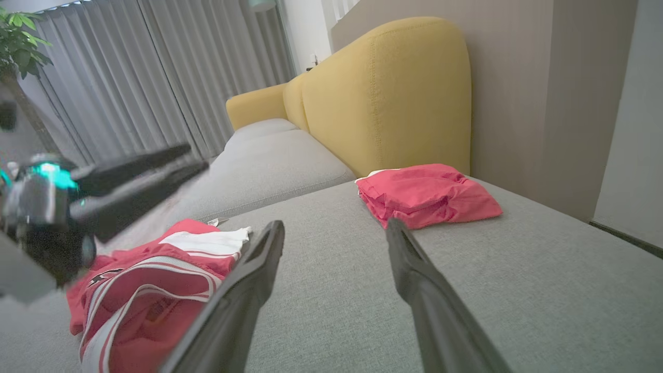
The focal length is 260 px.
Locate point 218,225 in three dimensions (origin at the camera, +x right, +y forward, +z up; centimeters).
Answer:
(-21.4, 47.8, -3.5)

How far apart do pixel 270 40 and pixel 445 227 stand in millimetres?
3753

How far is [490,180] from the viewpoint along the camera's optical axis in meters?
0.74

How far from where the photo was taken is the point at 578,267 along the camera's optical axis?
0.24 m

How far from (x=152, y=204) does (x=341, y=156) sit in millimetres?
860

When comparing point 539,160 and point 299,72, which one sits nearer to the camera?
point 539,160

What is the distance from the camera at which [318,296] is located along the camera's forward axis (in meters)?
0.26

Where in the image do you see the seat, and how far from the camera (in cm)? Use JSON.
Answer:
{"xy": [331, 276], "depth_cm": 27.8}

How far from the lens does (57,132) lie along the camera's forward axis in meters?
2.87

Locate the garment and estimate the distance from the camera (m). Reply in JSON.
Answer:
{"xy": [428, 197], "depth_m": 0.321}

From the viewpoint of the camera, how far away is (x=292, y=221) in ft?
1.33

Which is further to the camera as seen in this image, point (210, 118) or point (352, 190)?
point (210, 118)

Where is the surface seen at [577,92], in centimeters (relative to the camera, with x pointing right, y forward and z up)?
(53.9, 53.4, 25.0)

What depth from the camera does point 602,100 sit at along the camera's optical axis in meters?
0.56

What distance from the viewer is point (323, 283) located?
0.27 m

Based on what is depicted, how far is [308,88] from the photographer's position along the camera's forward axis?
1.33 metres

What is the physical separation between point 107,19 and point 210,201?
3711mm

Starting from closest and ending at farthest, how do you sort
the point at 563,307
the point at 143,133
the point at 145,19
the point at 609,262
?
the point at 563,307
the point at 609,262
the point at 145,19
the point at 143,133

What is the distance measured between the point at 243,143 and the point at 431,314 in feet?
4.95
